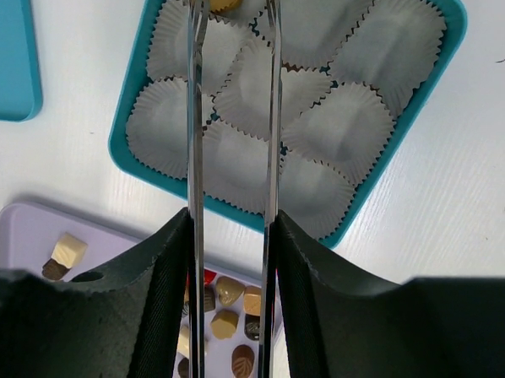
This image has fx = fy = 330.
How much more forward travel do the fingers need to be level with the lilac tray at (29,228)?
Counting only the direction the gripper points, the lilac tray at (29,228) is ahead of the jaw tips by 9.3 centimeters.
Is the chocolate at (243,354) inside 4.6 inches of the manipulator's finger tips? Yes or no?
No
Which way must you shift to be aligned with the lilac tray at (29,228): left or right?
With the gripper as reference, the lilac tray at (29,228) sits to the left.
